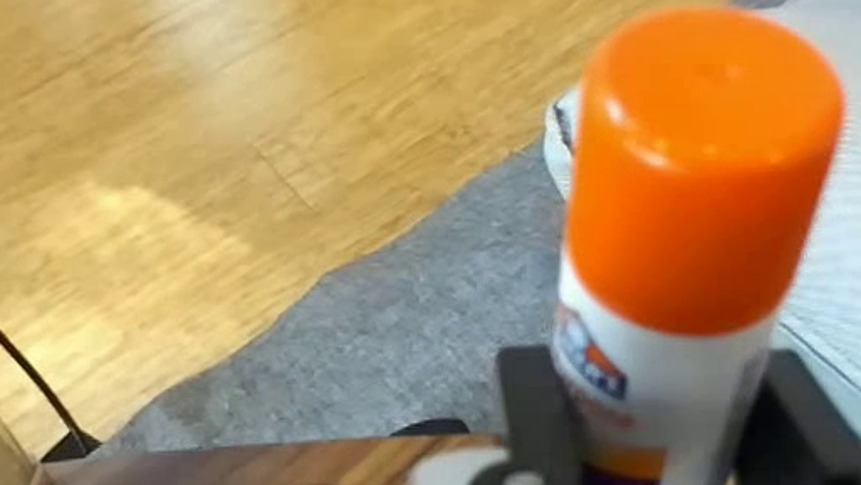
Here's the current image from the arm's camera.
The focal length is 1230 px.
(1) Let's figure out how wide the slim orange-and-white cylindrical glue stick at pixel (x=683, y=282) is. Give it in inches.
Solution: Something like 1 in.
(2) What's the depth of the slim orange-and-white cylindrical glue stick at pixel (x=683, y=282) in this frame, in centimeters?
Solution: It's about 13 cm away.
